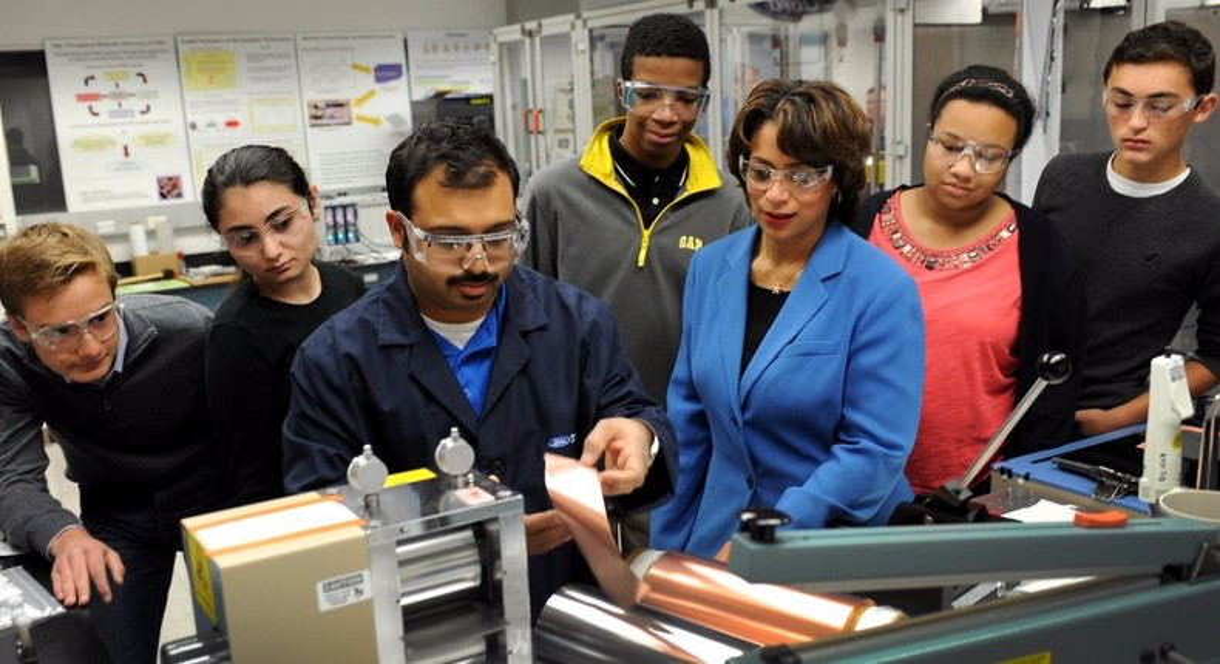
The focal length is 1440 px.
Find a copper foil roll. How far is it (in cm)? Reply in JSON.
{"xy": [749, 603], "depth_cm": 144.9}
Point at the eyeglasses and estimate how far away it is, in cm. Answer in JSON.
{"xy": [467, 244], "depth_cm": 172.2}
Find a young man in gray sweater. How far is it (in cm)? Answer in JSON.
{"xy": [641, 204], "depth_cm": 256.9}
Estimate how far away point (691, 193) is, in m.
2.536
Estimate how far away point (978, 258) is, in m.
2.239
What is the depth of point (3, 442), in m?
2.282
